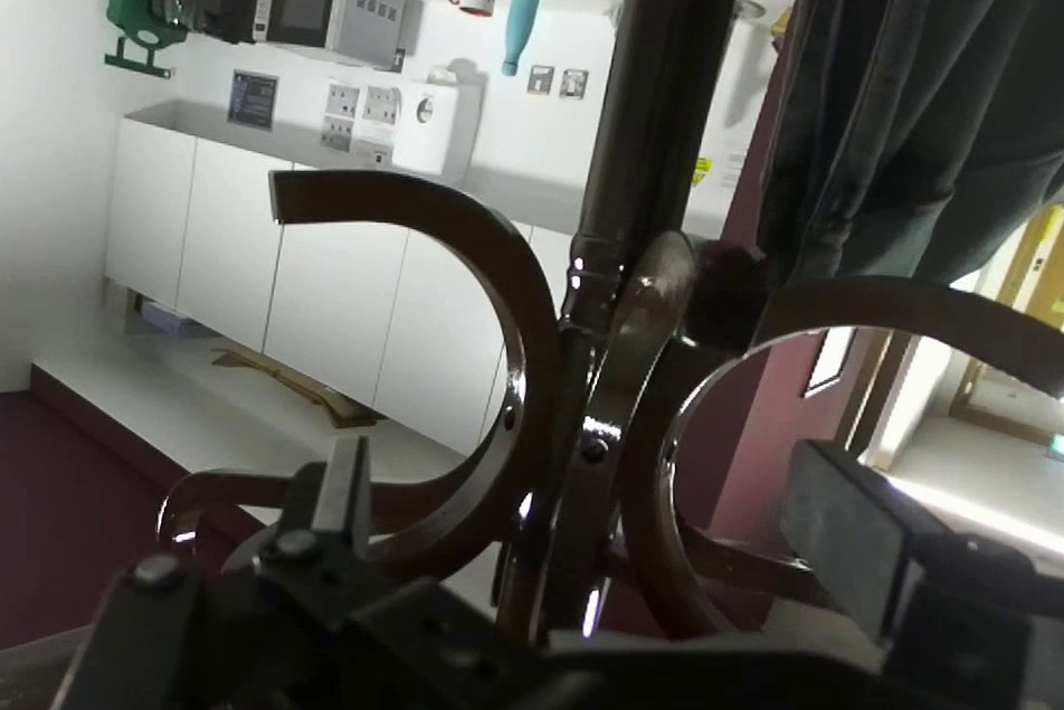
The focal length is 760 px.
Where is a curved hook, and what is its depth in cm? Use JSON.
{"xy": [321, 196], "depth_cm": 27.9}
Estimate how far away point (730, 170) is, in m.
2.122
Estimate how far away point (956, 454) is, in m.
6.120
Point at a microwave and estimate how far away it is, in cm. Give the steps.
Location: (326, 11)
Endpoints: (256, 4), (401, 24)
Span in pixels = sqrt((401 - 256)^2 + (24 - 4)^2) = 146 px
Actual span ≈ 51.5 cm
Depth = focal length * actual span / span in pixels = 760 * 51.5 / 146 = 268.1 cm
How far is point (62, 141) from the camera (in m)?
3.254
